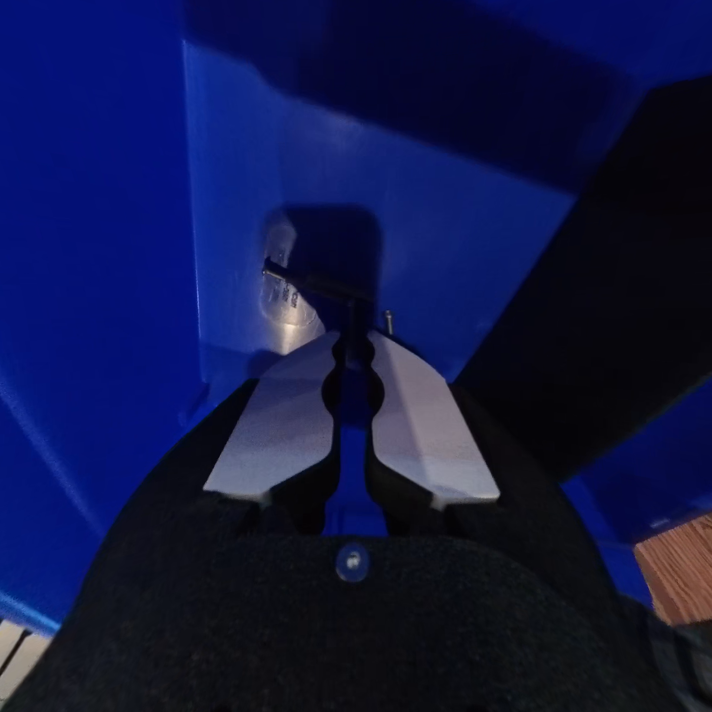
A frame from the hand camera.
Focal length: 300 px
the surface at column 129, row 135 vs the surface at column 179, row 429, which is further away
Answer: surface at column 179, row 429
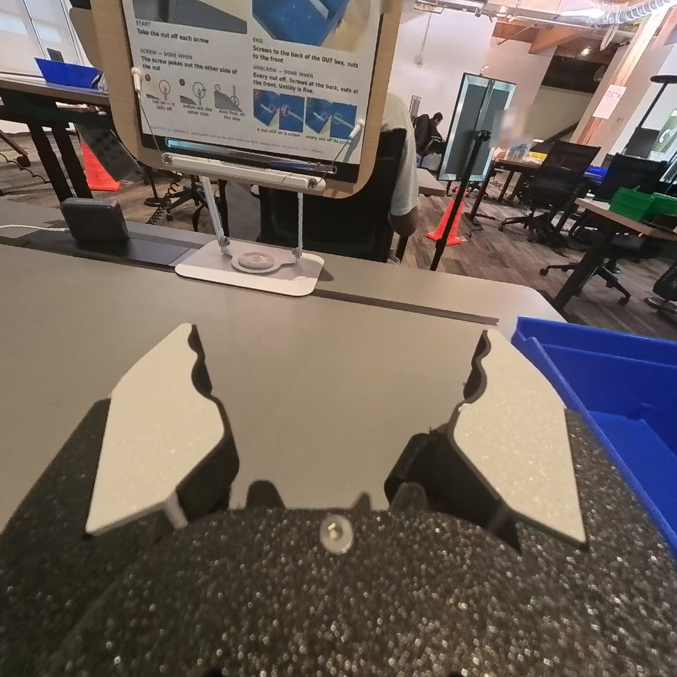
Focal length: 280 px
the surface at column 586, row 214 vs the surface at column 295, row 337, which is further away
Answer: surface at column 586, row 214
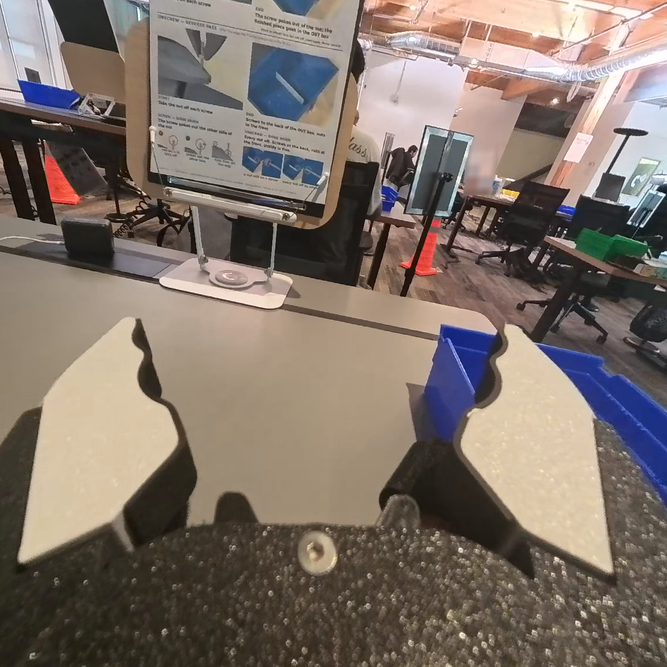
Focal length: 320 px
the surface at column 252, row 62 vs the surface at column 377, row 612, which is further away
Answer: surface at column 252, row 62
